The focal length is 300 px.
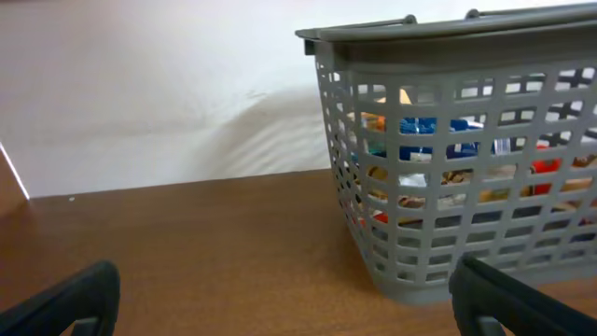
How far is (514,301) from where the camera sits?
0.224ft

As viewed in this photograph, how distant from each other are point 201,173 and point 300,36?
0.399 meters

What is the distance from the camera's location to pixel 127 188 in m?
0.650

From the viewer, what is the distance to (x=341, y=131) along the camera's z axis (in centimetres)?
31.0

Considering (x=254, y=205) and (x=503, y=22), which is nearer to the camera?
(x=503, y=22)

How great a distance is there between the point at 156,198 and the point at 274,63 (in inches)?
13.76

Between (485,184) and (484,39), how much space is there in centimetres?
11.7

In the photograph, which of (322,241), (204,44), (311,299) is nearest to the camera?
(311,299)

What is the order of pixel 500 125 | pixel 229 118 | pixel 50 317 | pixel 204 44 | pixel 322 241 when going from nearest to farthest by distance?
pixel 50 317 → pixel 500 125 → pixel 322 241 → pixel 204 44 → pixel 229 118

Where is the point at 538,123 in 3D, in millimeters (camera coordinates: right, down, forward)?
(173, -32, 216)

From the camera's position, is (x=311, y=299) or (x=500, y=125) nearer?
(x=500, y=125)

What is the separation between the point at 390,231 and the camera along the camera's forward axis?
0.898ft

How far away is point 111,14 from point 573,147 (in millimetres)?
662

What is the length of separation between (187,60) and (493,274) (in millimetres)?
590

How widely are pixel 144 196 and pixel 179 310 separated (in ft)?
1.104

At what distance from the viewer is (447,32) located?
0.534ft

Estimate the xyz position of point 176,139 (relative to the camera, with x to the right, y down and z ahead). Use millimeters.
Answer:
(-249, -59, 615)

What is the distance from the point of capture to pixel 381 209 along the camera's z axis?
0.268 meters

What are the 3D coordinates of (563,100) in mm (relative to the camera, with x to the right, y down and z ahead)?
(184, -48, 209)

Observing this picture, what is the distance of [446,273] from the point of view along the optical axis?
0.301 meters

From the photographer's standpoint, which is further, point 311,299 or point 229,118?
point 229,118

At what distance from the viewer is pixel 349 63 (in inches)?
8.36

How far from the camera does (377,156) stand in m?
0.247
